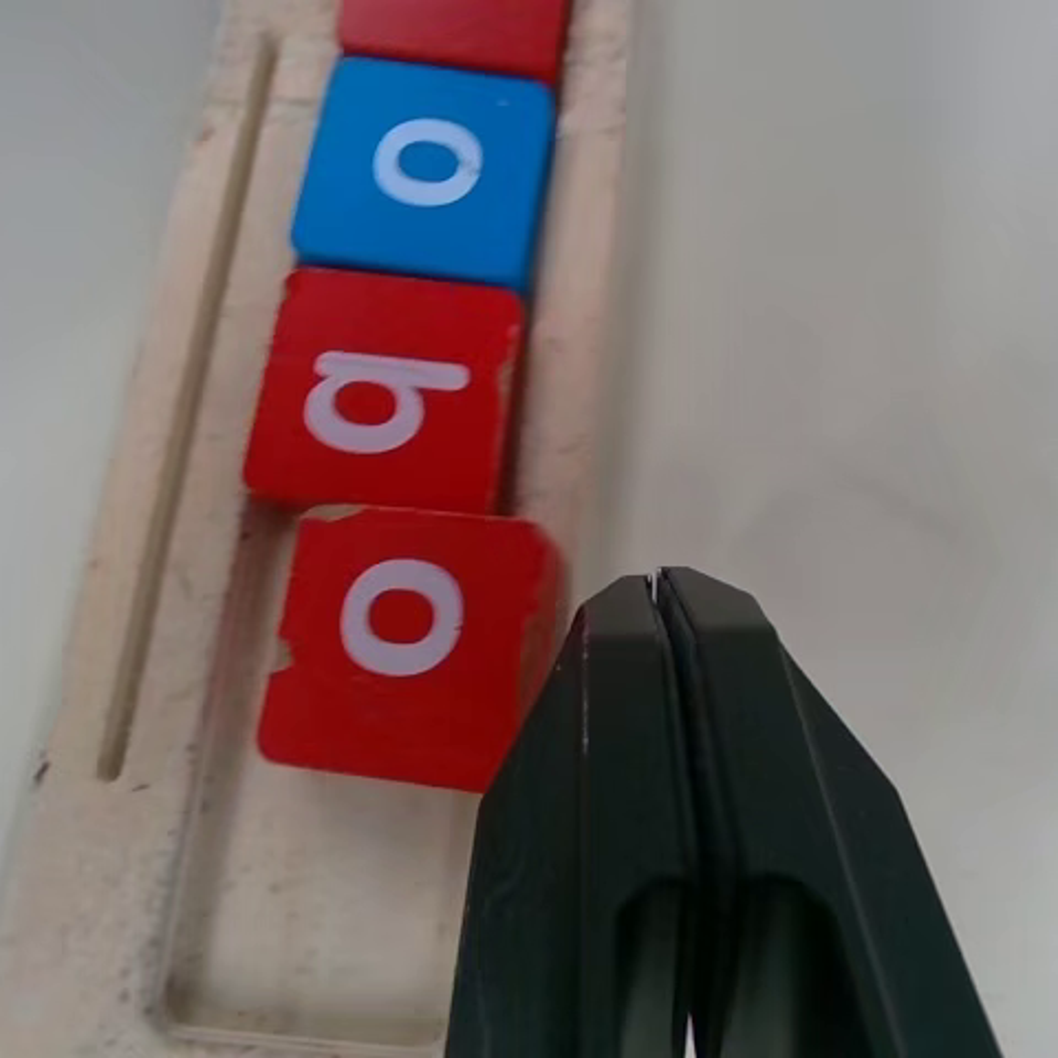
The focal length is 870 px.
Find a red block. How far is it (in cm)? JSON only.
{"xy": [417, 629], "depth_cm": 9.8}
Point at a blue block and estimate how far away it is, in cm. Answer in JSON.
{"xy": [428, 166], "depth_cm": 11.7}
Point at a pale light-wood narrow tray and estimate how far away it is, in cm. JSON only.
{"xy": [208, 898], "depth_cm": 10.0}
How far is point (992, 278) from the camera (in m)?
0.139
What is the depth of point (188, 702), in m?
0.102
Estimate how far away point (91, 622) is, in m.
0.104
